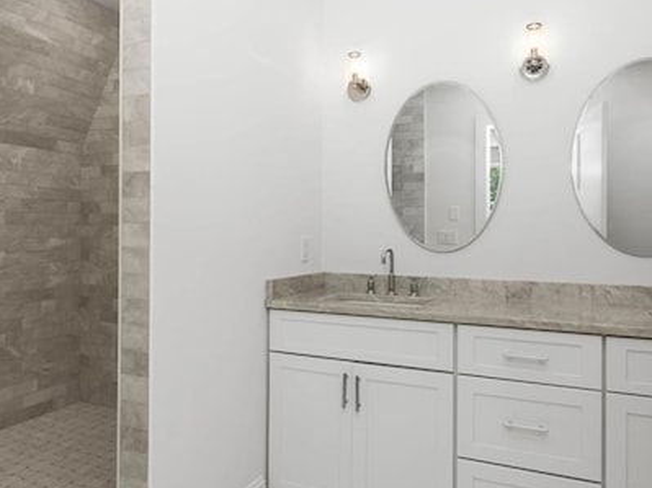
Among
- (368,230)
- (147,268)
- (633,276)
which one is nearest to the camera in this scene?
(147,268)

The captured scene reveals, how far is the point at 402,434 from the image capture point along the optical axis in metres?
2.18

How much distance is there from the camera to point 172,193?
1828 mm

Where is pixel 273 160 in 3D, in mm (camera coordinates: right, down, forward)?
(-242, -385, 2473)

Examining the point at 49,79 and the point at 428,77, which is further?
the point at 49,79

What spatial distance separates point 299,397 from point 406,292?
0.78 metres

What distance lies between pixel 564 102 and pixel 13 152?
3.16 metres

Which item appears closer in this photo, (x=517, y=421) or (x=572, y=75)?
(x=517, y=421)

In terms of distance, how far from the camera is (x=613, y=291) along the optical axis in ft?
7.90

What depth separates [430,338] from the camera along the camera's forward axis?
7.01 feet

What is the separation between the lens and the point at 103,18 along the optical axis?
11.1ft

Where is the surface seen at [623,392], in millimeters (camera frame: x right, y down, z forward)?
(1001, 499, 1865)

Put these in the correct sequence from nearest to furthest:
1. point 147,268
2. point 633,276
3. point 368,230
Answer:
point 147,268, point 633,276, point 368,230

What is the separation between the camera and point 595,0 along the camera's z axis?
2418 mm

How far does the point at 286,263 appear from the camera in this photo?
2.62 m

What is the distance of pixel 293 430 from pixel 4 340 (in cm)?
207

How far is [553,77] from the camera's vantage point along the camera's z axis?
2504 mm

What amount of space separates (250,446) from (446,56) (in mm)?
2060

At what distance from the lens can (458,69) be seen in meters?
2.68

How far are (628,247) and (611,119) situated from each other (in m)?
0.57

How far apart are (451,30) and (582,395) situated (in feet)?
5.86

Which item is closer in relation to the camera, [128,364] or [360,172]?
[128,364]

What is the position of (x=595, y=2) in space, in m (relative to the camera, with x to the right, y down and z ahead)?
(1.20, -1.08, 2.42)
